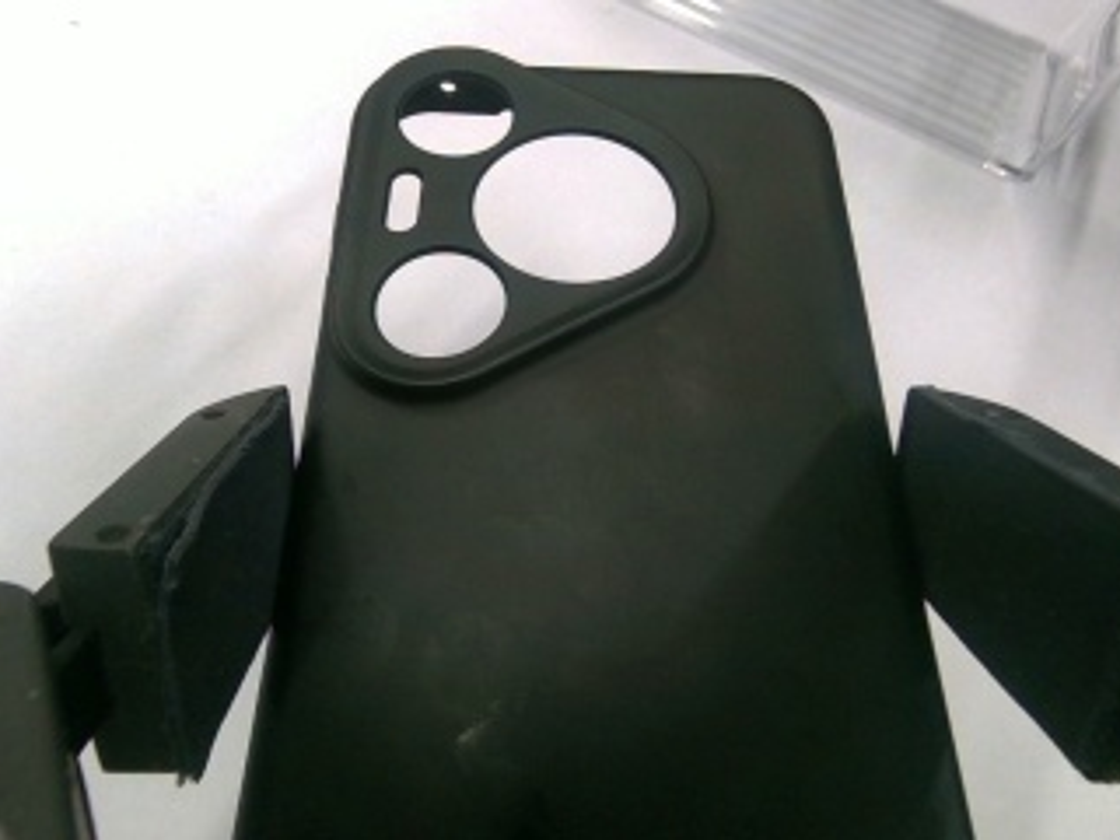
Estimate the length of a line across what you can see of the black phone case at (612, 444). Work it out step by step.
True size ~ 7.4 cm
Edge pixels: (306, 442), (887, 447)
Size in the image = sqrt((887 - 306)**2 + (447 - 442)**2) = 581 px
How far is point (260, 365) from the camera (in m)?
0.178
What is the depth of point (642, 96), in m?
0.119
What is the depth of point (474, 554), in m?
0.091
